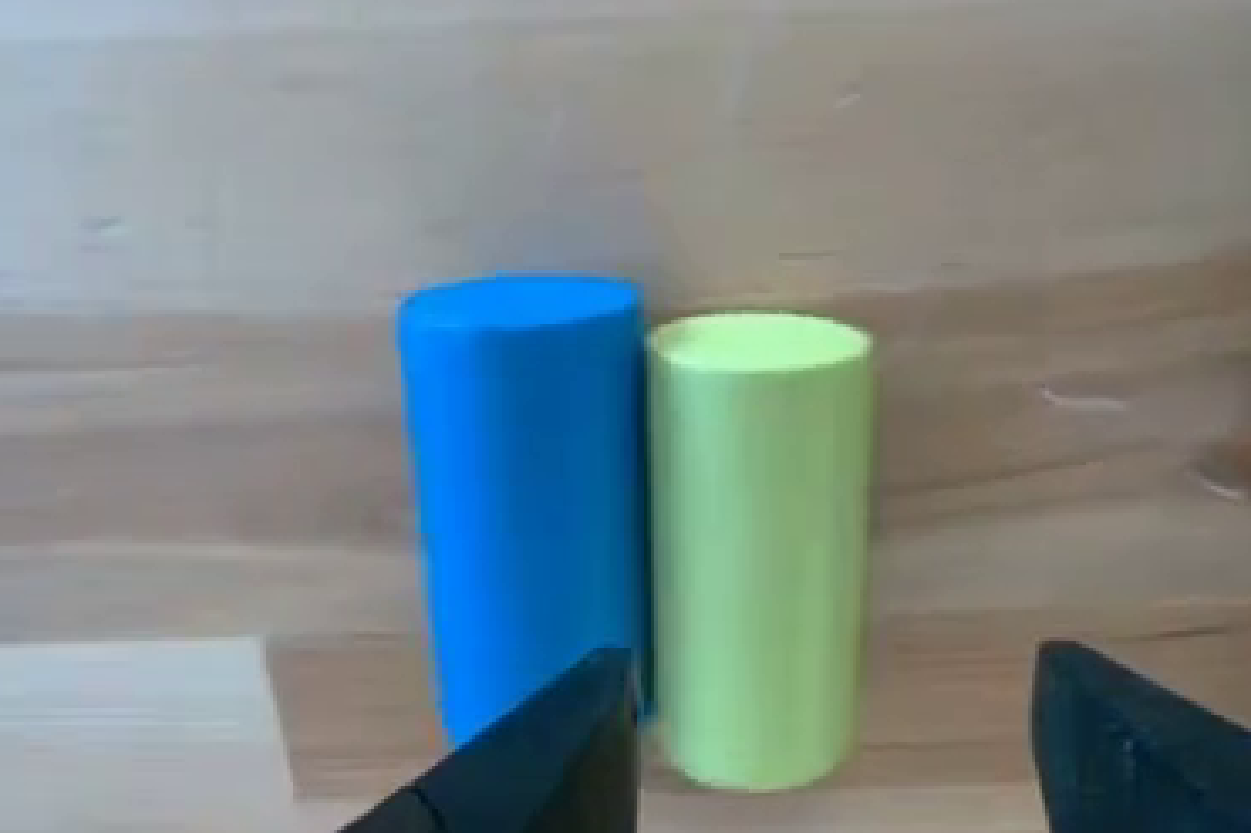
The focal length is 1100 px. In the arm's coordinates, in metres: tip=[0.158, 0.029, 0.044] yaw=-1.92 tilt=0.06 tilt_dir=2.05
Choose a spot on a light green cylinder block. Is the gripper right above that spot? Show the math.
Light green cylinder block: at (760, 376)
Going straight down, the gripper lands at: (838, 541)
Gap right in the image ≈ -0.009 m
Gap up in the image ≈ 0.023 m
Image right, in the arm's axes = (cos(yaw), sin(yaw)) = (cos(-1.92), sin(-1.92)) = (-0.342, -0.940)
Image up, in the arm's axes = (-sin(yaw), cos(yaw)) = (0.940, -0.342)
Move = gap right × image right + gap up × image up = -0.009 × (-0.342, -0.940) + 0.023 × (0.940, -0.342) = (0.025, 0.001) m
New position = tip + move = (0.158, 0.029) + (0.025, 0.001) = (0.183, 0.030) m
Length of the move = √(0.025² + 0.001²) = 0.025 m
Lined up (within 0.02 m)? 0.025 ≥ 0.02, so no
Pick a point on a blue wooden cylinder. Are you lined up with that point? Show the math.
Blue wooden cylinder: at (517, 345)
Going straight down, the gripper lands at: (838, 541)
Gap right in the image ≈ -0.038 m
Gap up in the image ≈ 0.026 m
Image right, in the arm's axes = (cos(yaw), sin(yaw)) = (cos(-1.92), sin(-1.92)) = (-0.342, -0.940)
Image up, in the arm's axes = (-sin(yaw), cos(yaw)) = (0.940, -0.342)
Move = gap right × image right + gap up × image up = -0.038 × (-0.342, -0.940) + 0.026 × (0.940, -0.342) = (0.037, 0.027) m
New position = tip + move = (0.158, 0.029) + (0.037, 0.027) = (0.195, 0.056) m
Length of the move = √(0.037² + 0.027²) = 0.046 m
Lined up (within 0.02 m)? 0.046 ≥ 0.02, so no
